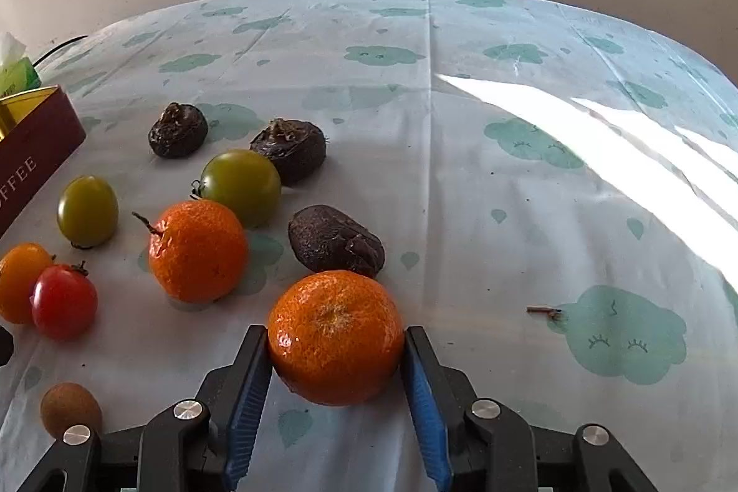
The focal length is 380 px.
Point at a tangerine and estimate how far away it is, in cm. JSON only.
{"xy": [336, 331], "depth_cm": 10.1}
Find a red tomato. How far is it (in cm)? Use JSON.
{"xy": [65, 300], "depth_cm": 13.0}
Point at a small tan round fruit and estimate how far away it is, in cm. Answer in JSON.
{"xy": [69, 404], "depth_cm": 10.3}
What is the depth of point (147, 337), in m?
0.141
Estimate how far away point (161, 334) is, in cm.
14.2
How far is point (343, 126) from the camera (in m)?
0.221
